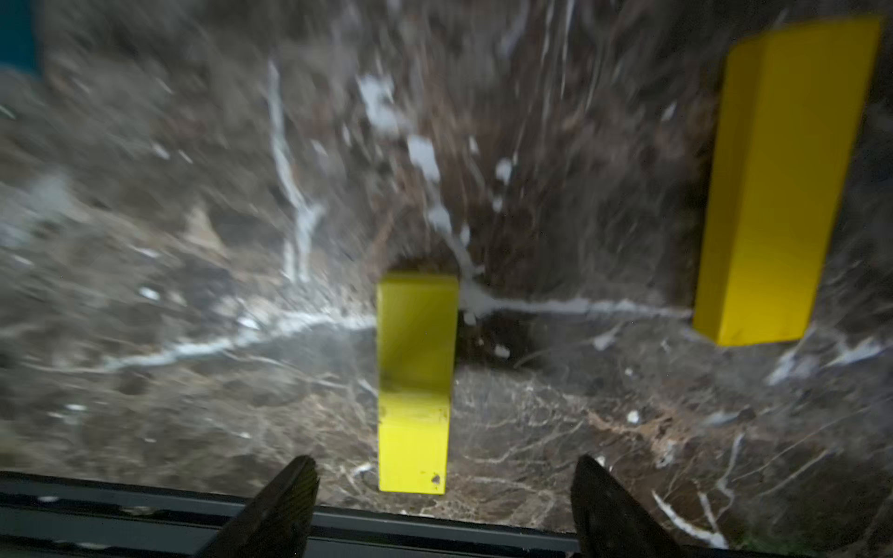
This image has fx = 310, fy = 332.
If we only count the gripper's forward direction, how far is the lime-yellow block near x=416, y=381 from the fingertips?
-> 0.028 m
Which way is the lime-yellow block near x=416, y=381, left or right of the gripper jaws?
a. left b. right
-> a.
